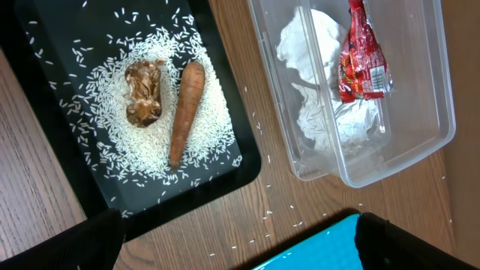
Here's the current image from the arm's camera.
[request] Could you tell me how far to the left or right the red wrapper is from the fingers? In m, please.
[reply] Right 0.167 metres
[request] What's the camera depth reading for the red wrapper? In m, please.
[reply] Around 0.332 metres
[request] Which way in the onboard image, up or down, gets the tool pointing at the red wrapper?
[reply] Up
